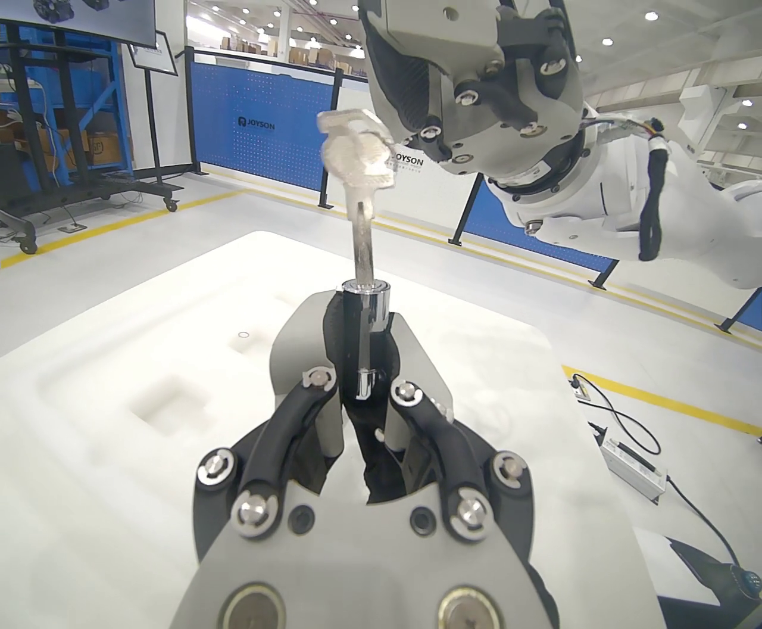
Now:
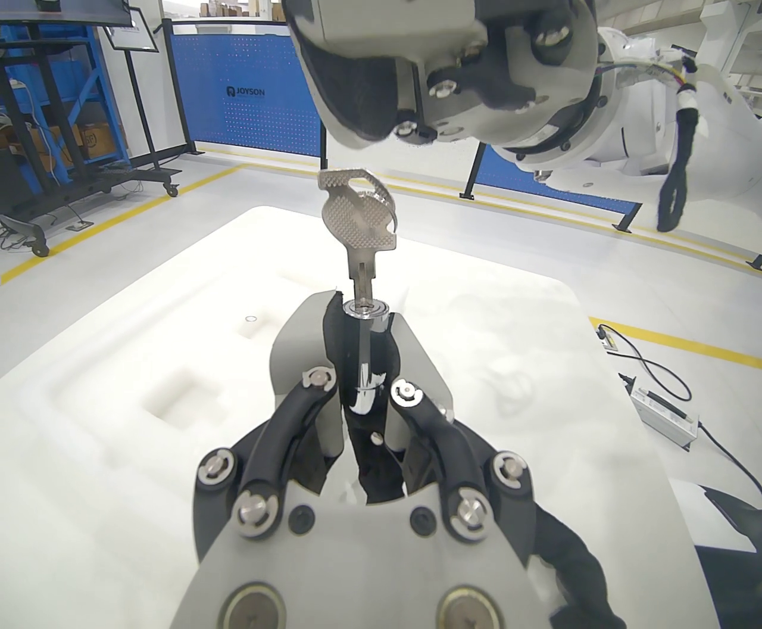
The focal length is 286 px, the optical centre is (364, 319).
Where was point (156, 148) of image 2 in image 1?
[161, 163]
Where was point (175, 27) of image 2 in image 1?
[196, 55]
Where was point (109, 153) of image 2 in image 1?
[113, 162]
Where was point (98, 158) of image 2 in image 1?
[102, 165]
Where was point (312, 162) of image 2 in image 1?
[312, 196]
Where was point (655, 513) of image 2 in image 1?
[617, 553]
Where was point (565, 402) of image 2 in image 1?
[535, 441]
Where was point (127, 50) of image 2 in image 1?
[147, 69]
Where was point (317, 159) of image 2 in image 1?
[317, 193]
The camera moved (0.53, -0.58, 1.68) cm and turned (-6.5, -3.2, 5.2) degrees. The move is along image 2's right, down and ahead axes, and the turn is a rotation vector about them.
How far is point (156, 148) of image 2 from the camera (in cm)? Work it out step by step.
In image 1: (161, 163)
Lens distortion: too large to triangulate
Depth by eye ≈ 253.4 cm
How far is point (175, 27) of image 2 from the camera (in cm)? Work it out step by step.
In image 1: (196, 55)
Lens distortion: too large to triangulate
Depth by eye ≈ 225.5 cm
